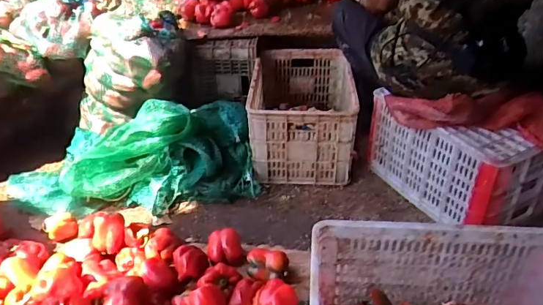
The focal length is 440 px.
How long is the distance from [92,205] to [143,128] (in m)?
0.292

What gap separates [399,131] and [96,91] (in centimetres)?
108.3

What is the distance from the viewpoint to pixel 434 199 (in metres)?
1.314

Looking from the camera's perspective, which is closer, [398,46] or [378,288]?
[378,288]

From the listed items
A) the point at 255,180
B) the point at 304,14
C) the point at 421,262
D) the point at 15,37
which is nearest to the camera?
the point at 421,262

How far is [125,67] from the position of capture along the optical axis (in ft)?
5.008

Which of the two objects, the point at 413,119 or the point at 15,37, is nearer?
the point at 413,119

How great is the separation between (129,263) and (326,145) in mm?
678

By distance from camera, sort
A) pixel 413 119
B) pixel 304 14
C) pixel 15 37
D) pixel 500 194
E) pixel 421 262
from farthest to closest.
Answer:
pixel 304 14, pixel 15 37, pixel 413 119, pixel 500 194, pixel 421 262

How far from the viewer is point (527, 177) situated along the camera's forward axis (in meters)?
1.149

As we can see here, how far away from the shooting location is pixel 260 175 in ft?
4.847

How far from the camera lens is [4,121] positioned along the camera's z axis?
5.495 ft

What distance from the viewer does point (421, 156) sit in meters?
1.320

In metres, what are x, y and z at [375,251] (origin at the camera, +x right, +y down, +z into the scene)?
(0.227, 0.217, 0.962)

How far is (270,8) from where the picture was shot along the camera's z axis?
191.8 centimetres

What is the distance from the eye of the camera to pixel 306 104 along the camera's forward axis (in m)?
1.885

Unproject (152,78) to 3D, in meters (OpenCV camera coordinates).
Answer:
(-0.418, -0.259, 1.542)

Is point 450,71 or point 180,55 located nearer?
point 450,71

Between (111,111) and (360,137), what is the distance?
926 mm

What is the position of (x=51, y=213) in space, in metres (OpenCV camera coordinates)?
(-0.673, 0.186, 1.335)

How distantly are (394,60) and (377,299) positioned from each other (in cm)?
68.3

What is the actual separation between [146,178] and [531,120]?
1117 mm

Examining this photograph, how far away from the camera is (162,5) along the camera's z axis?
1.957 meters
